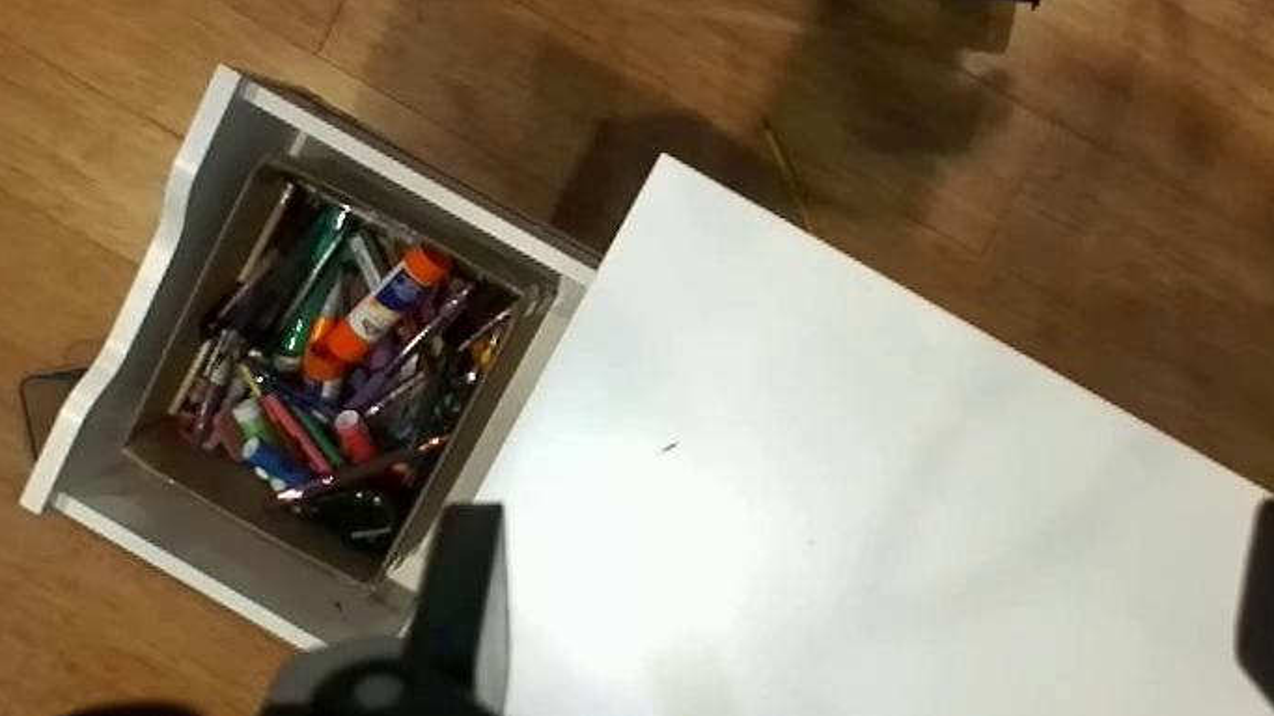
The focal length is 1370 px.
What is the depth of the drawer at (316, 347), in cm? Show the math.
True span ≈ 32.3 cm
Endpoints: (194, 588), (411, 161)
Apparent span = √((411 - 194)² + (588 - 161)²) = 479 px
Distance = focal length × true span / apparent span = 1370 × 32.3 / 479 = 92.4 cm
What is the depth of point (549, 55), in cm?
130.8
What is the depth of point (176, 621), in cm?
143.5
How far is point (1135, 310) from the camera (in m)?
1.264
